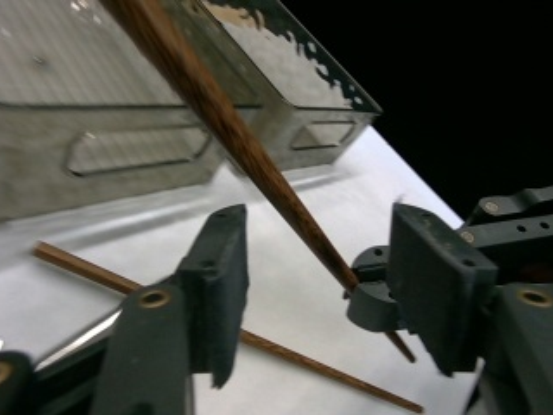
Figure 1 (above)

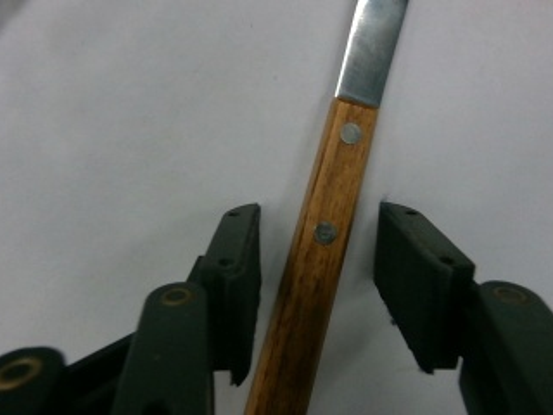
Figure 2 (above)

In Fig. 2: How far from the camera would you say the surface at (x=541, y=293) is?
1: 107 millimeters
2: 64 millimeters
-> 1
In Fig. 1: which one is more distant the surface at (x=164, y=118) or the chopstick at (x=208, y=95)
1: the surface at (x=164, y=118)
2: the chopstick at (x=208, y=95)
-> 1
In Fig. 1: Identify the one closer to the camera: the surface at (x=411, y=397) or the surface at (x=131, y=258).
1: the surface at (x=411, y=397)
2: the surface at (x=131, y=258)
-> 2
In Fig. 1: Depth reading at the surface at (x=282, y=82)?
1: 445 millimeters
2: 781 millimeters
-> 1
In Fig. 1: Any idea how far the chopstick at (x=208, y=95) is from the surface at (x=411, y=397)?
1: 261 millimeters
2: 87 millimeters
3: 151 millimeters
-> 1
